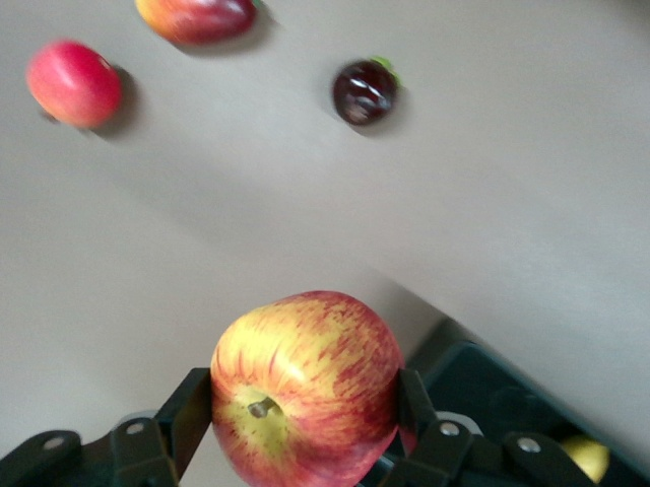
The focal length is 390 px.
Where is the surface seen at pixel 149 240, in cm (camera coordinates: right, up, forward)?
(-20.6, 0.8, 45.2)

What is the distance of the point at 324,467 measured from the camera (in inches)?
4.99

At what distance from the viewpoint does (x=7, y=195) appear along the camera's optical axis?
473mm

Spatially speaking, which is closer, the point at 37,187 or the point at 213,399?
the point at 213,399

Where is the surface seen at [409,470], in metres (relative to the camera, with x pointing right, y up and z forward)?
(0.018, -0.049, 0.086)

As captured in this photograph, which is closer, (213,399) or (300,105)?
(213,399)

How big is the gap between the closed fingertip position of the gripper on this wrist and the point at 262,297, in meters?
0.283

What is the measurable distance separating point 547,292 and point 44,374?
607 mm

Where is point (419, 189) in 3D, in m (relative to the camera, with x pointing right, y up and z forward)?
(0.094, 0.060, 0.402)

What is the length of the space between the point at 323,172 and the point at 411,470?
1.155 ft

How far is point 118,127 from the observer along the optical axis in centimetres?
44.0

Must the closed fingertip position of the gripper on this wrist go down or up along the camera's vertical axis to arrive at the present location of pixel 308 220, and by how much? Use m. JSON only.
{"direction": "up", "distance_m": 0.091}

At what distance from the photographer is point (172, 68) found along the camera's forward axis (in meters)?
0.423

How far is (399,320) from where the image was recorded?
16.62 inches

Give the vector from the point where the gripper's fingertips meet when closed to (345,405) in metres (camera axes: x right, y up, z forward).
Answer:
(0.016, 0.012, -0.039)

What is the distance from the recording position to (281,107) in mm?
411

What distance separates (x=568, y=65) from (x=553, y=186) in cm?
11.3

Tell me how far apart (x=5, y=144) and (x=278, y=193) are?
1.113 feet

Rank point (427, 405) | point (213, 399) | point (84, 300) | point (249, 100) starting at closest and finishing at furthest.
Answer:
point (427, 405)
point (213, 399)
point (249, 100)
point (84, 300)

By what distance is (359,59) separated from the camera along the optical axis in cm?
39.4

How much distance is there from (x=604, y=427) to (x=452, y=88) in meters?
0.381

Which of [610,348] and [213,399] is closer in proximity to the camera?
[213,399]

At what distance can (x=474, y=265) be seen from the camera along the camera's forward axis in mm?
404

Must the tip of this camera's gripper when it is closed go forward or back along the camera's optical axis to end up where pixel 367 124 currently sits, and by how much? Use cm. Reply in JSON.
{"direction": "forward", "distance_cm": 20.6}

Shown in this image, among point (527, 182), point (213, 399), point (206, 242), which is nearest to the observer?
point (213, 399)

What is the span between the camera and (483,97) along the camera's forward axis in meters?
0.382

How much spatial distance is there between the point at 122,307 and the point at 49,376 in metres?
0.147
